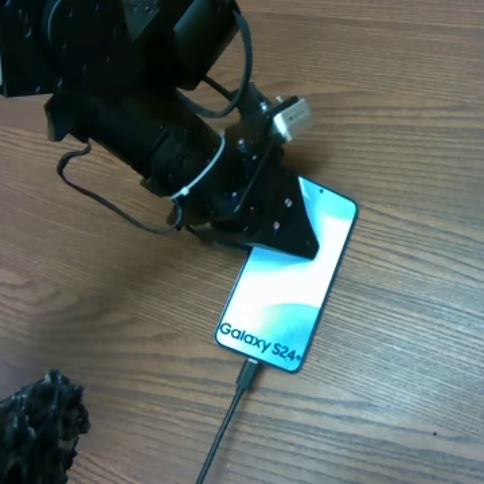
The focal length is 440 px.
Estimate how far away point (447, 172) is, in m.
0.391
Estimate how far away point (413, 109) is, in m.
0.422
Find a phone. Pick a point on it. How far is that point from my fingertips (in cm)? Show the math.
Where the fingertips would meet: at (298, 400), depth ≈ 9.5 cm
Phone: at (272, 313), depth ≈ 36.7 cm
Forward = object depth − fingertip depth = 36.7 − 9.5 = 27.2 cm
Right of the fingertips ≈ -2.3 cm
Down from the fingertips ≈ 2.7 cm
Distance = √(forward² + right² + down²) = √(27.2² + (-2.3)² + 2.7²) = 27.4 cm
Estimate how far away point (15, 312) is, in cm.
43.8
